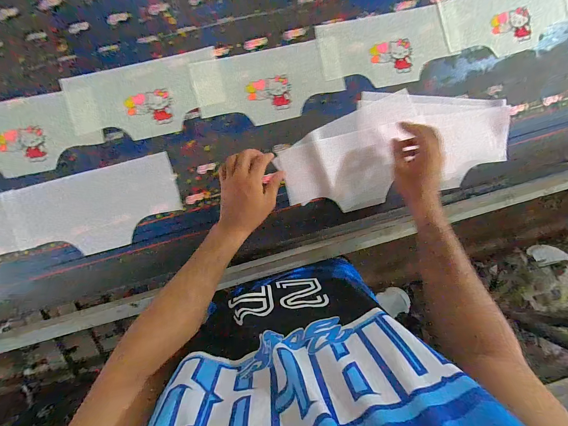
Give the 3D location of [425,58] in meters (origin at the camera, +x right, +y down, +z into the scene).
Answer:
(0.287, -0.312, 0.496)

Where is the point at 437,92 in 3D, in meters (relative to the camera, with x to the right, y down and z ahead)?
(0.319, -0.249, 0.508)

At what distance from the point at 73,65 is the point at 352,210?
59.3 centimetres

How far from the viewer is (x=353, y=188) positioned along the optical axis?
49.7cm

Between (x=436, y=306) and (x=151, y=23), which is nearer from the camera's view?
(x=436, y=306)

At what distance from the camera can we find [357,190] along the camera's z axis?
498 mm

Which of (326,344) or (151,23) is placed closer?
(326,344)

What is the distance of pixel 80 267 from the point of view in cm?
48.5

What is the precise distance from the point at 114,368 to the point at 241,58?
522mm

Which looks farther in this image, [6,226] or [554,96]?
[554,96]

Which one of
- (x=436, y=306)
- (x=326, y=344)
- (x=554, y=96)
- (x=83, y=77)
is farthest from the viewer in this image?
(x=554, y=96)

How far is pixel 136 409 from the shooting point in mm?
252

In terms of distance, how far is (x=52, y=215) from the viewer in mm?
472

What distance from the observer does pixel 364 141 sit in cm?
49.4

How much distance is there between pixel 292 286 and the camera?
391mm

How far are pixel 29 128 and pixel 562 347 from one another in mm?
1627

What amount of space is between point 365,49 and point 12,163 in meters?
0.71

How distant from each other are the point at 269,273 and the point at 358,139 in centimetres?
32.0

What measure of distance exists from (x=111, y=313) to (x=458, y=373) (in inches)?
22.02

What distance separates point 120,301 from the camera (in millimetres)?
489

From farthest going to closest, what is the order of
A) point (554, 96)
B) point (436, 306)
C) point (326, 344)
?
point (554, 96) > point (436, 306) > point (326, 344)

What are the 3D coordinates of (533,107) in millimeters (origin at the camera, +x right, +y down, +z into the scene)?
(536, -226, 526)

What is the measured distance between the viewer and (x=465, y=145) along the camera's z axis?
1.676 feet
